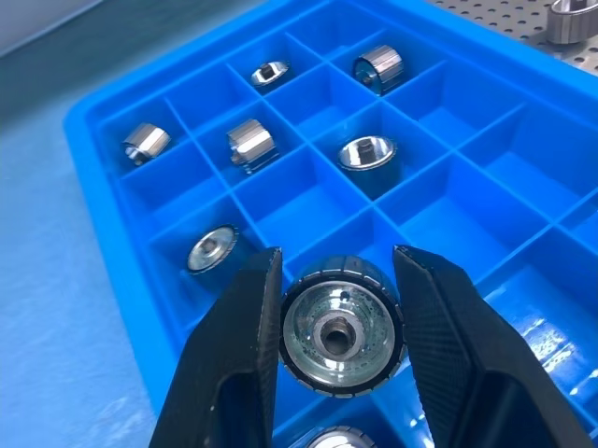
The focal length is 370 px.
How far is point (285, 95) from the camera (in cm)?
24.1
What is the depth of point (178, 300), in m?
0.174
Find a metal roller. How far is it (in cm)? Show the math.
Location: (148, 140)
Edge pixels: (130, 159), (160, 129)
Size in pixels = √((160 - 130)² + (159 - 129)²) = 42 px
Actual size ≈ 2.8 cm
Depth = focal length · actual size / size in pixels = 370 · 2.8 / 42 = 24.7 cm
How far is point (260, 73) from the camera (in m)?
0.265
